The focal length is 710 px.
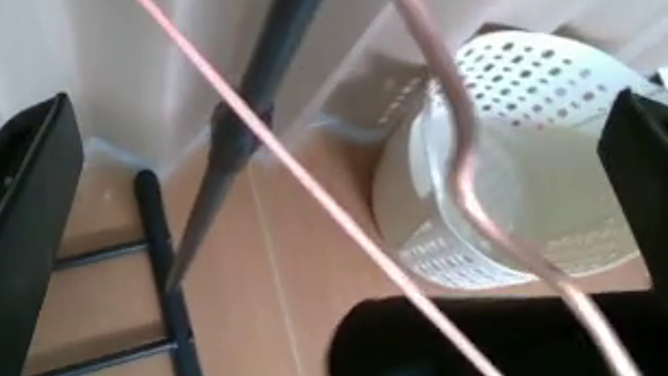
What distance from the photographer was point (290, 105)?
40.81 inches

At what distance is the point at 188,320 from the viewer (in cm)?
111.6

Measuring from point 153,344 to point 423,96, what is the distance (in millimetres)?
556

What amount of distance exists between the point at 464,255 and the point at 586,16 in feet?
1.315

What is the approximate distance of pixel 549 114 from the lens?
4.098 ft

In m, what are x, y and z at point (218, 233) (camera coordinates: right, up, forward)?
(-0.194, -0.074, 1.188)

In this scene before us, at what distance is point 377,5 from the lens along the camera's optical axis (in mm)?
761

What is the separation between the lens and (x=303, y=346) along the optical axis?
117.5 centimetres

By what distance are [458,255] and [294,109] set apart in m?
0.317

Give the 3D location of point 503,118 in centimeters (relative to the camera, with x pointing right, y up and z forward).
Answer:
(30.5, 12.9, 130.6)

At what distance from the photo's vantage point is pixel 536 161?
1.315 m

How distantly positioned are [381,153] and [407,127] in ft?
0.760

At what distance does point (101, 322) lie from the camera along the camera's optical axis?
1096 mm

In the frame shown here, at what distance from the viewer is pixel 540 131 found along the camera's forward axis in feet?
4.223

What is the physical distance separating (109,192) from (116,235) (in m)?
0.073

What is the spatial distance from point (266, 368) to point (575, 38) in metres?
0.720

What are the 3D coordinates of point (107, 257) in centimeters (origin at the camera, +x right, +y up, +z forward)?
(-36.1, -10.9, 112.0)

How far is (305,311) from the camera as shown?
46.94 inches
